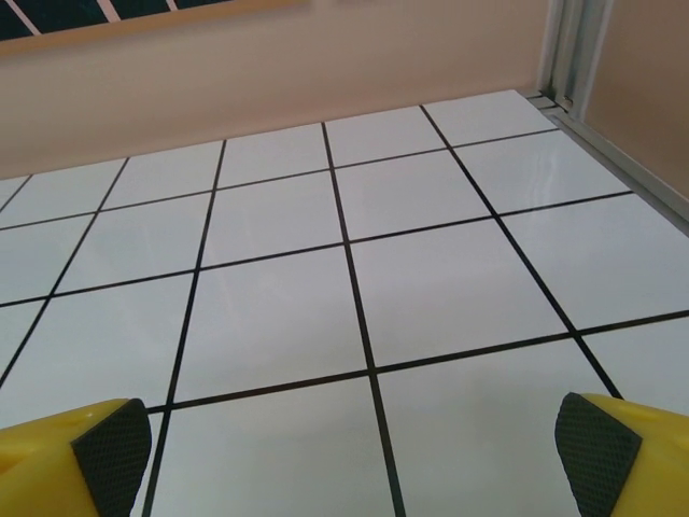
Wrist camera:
Of the two, pixel (461,401) and pixel (228,42), which one is farther back?
[A] pixel (228,42)
[B] pixel (461,401)
Answer:
[A]
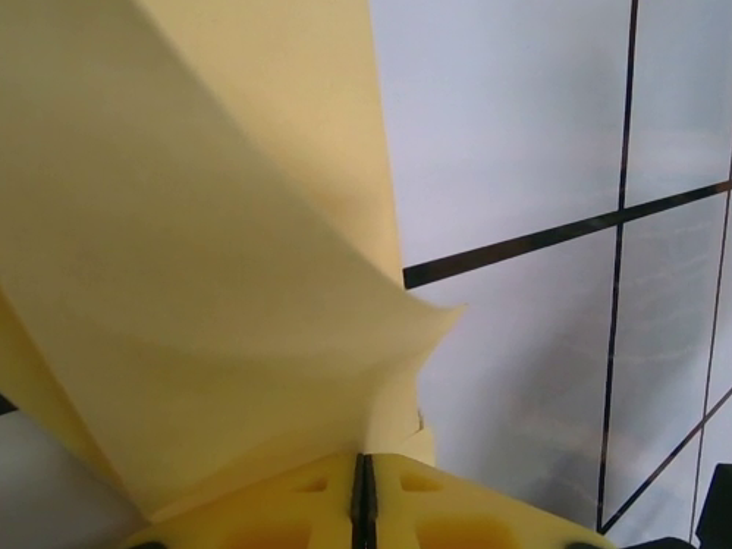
Of the two, pixel (694,540) and pixel (407,122), which one is farther back?
[A] pixel (694,540)
[B] pixel (407,122)
Answer:
[A]
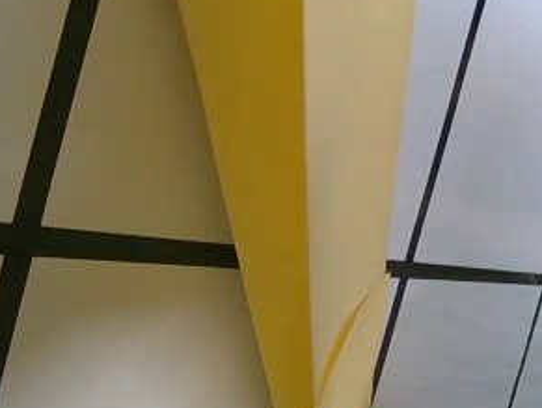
Of the two, pixel (351,254) and pixel (315,66), which one is farther back?
[A] pixel (315,66)
[B] pixel (351,254)
Answer:
[B]
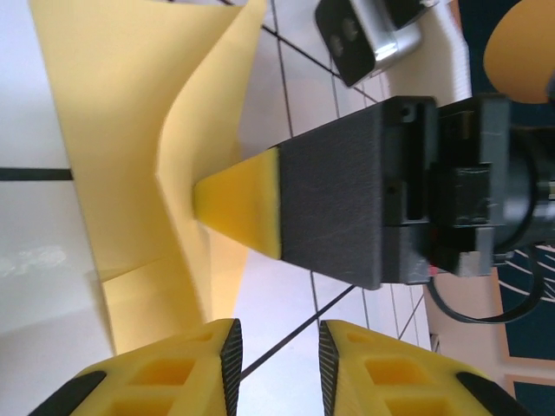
Of the two, pixel (335,98) and pixel (114,137), which one is farther back?
[A] pixel (114,137)
[B] pixel (335,98)
Answer:
[B]
